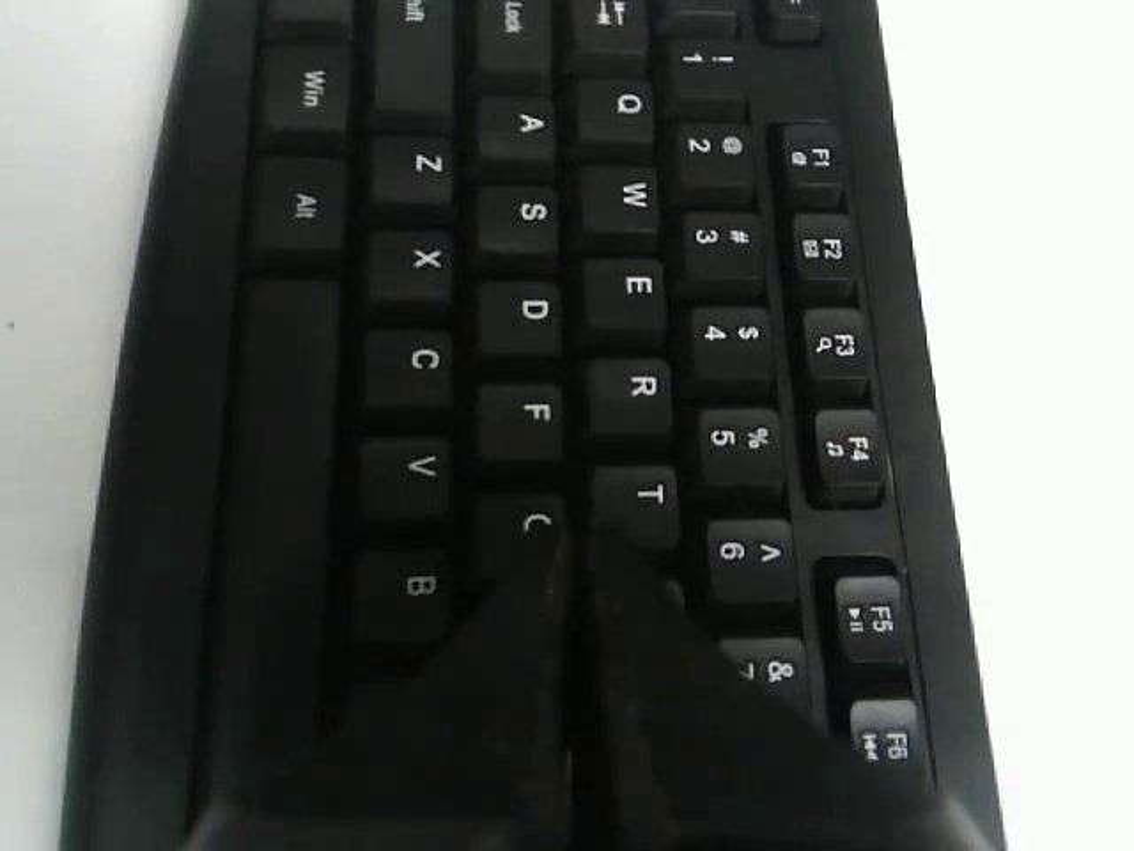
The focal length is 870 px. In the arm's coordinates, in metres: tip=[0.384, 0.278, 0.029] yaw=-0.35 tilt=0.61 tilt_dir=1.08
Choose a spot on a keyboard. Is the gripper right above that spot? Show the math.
Keyboard: at (502, 273)
Where the gripper would land: (560, 631)
Gap right in the image ≈ -0.011 m
Gap up in the image ≈ 0.062 m
Image right, in the arm's axes = (cos(yaw), sin(yaw)) = (cos(-0.35), sin(-0.35)) = (0.939, -0.343)
Image up, in the arm's axes = (-sin(yaw), cos(yaw)) = (0.343, 0.939)
Move = gap right × image right + gap up × image up = -0.011 × (0.939, -0.343) + 0.062 × (0.343, 0.939) = (0.011, 0.062) m
Target = tip + move = (0.384, 0.278) + (0.011, 0.062) = (0.395, 0.340) m
Distance to move = √(0.011² + 0.062²) = 0.063 m
Lined up (within 0.02 m)? 0.063 ≥ 0.02, so no
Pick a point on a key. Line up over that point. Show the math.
Key: at (415, 45)
Where the gripper would land: (560, 631)
Gap right in the image ≈ -0.029 m
Gap up in the image ≈ 0.108 m
Image right, in the arm's axes = (cos(yaw), sin(yaw)) = (cos(-0.35), sin(-0.35)) = (0.939, -0.343)
Image up, in the arm's axes = (-sin(yaw), cos(yaw)) = (0.343, 0.939)
Move = gap right × image right + gap up × image up = -0.029 × (0.939, -0.343) + 0.108 × (0.343, 0.939) = (0.010, 0.111) m
Target = tip + move = (0.384, 0.278) + (0.010, 0.111) = (0.394, 0.389) m
Distance to move = √(0.010² + 0.111²) = 0.111 m
Lined up already (within 0.02 m)? 0.111 ≥ 0.02, so no
